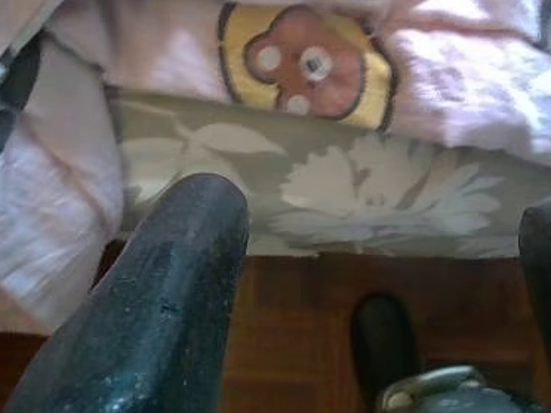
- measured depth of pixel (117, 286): 6.8 cm
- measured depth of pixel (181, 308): 6.6 cm
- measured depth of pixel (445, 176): 26.4 cm
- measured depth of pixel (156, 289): 6.7 cm
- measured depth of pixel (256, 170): 27.9 cm
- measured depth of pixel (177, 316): 6.5 cm
